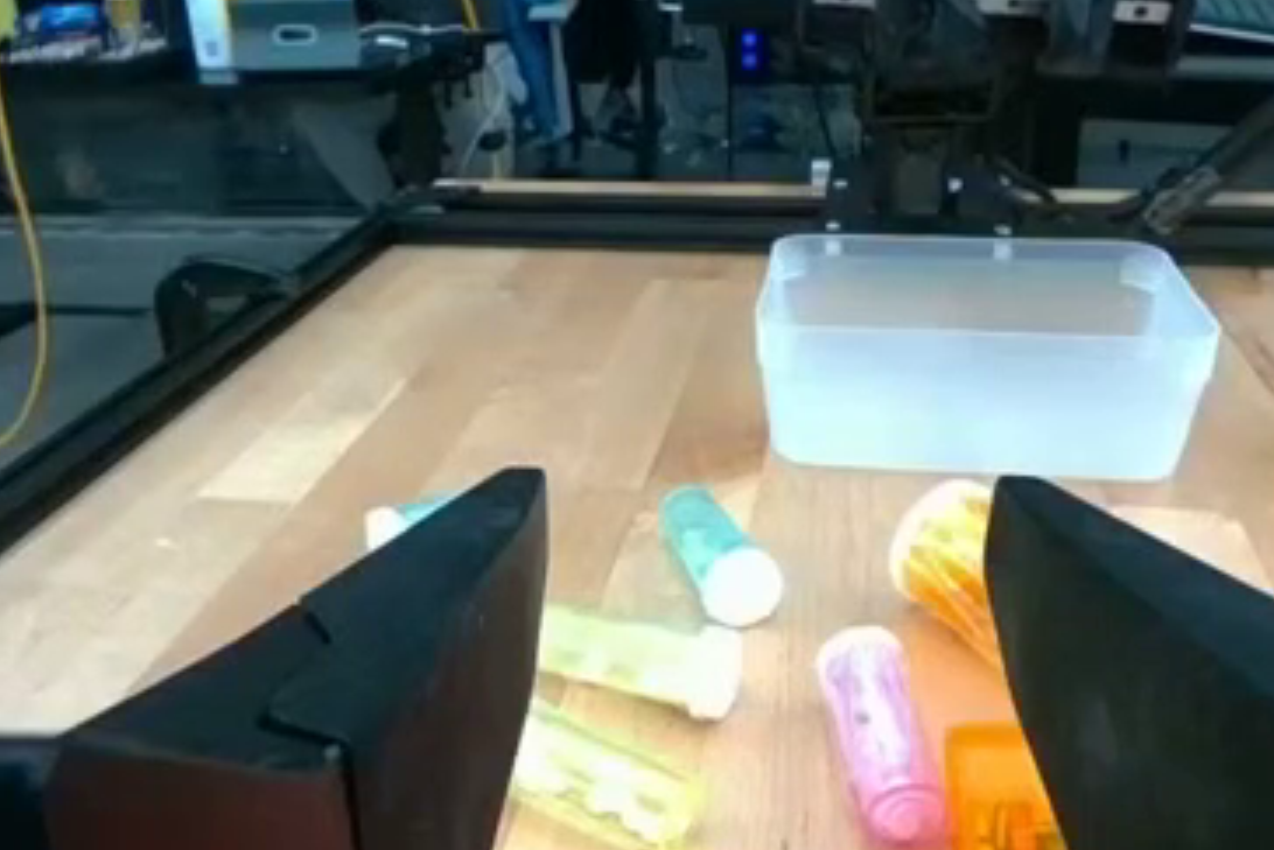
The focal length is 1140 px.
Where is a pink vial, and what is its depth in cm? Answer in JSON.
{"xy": [862, 659], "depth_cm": 32.9}
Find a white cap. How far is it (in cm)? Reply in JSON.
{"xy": [740, 589], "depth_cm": 37.8}
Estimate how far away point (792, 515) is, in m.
0.450
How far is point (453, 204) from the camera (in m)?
0.829
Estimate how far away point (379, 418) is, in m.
0.541
